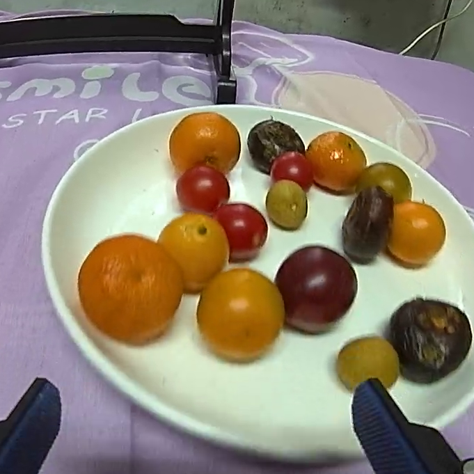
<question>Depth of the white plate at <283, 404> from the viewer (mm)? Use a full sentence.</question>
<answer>From the lens, the white plate at <283, 404> is about 174 millimeters away.</answer>
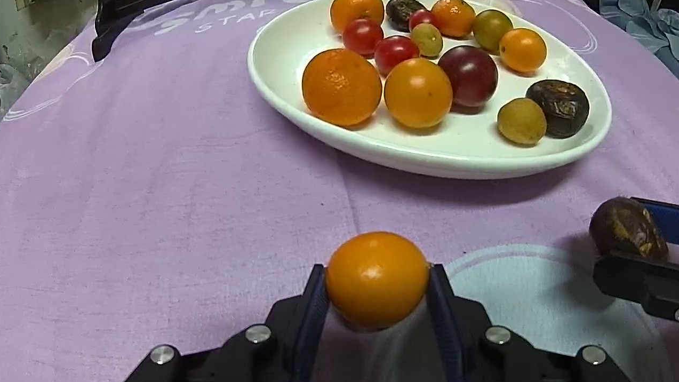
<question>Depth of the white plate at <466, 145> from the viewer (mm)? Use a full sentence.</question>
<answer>From the lens, the white plate at <466, 145> is about 174 millimeters away.</answer>
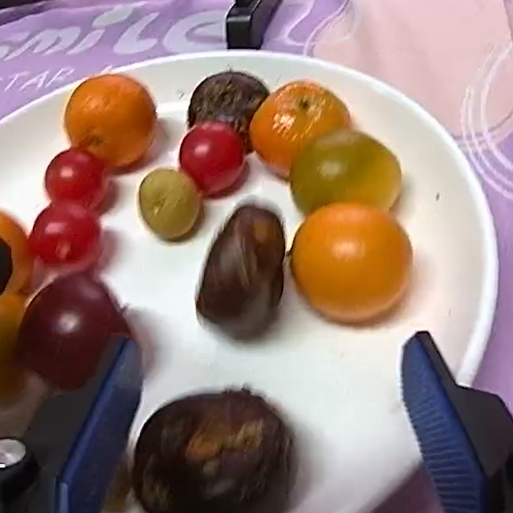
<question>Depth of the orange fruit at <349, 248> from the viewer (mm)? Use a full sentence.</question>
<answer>From the lens, the orange fruit at <349, 248> is about 160 millimeters away.</answer>
